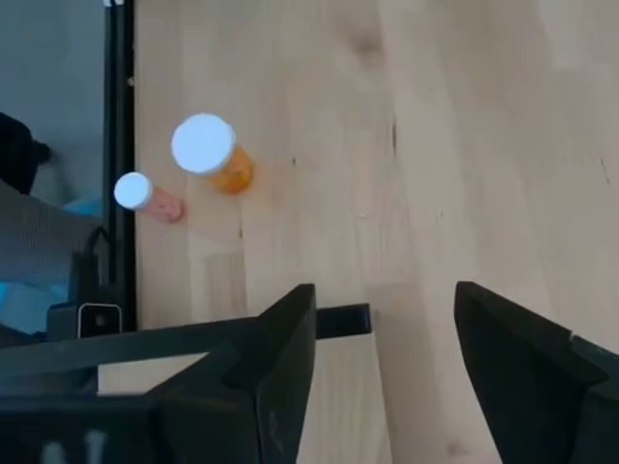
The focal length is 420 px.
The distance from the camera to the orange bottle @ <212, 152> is 12 inches.
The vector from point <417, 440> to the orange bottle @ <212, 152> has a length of 10 inches.
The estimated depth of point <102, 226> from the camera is 15 inches.
